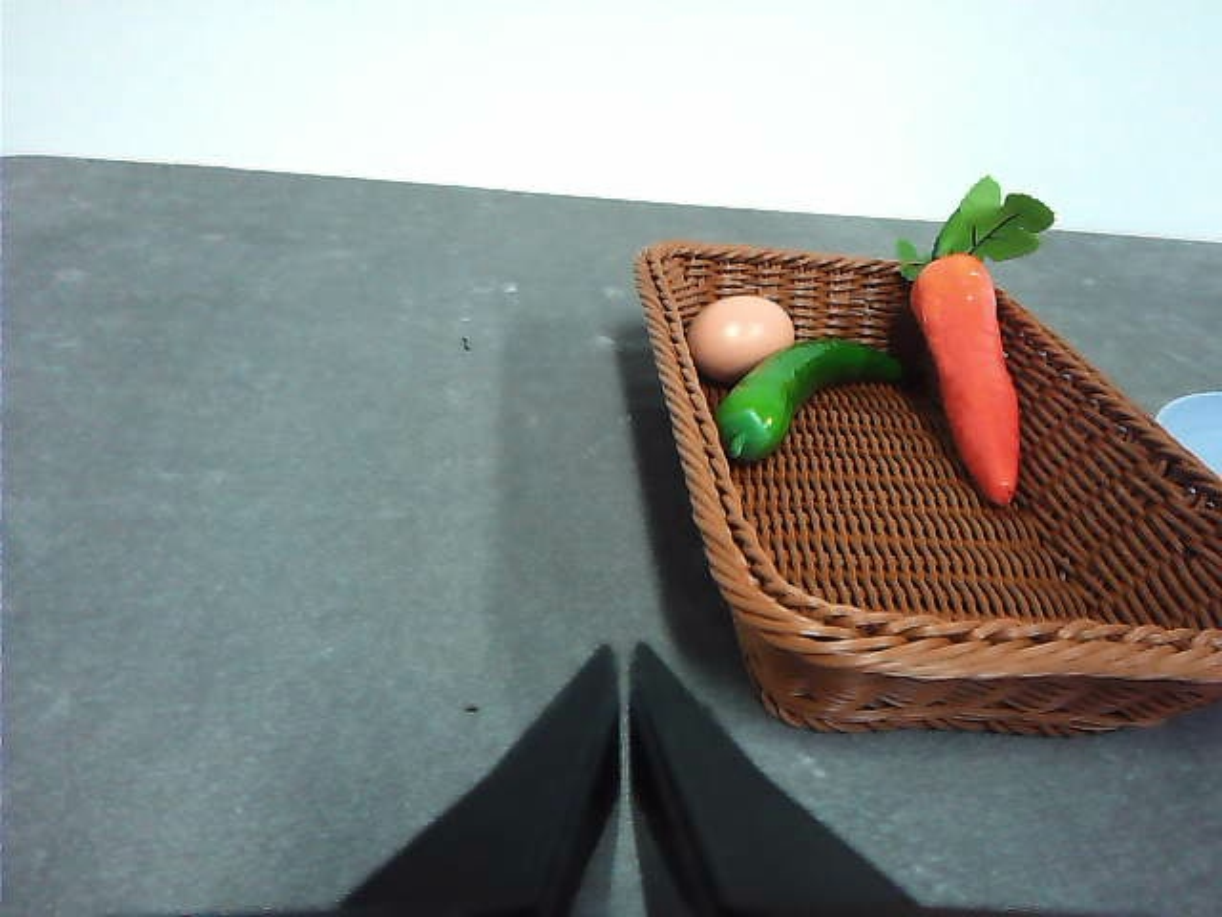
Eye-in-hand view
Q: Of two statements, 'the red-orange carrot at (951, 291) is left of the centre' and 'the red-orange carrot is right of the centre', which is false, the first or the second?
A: The first
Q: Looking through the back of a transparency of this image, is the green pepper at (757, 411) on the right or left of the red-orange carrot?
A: Right
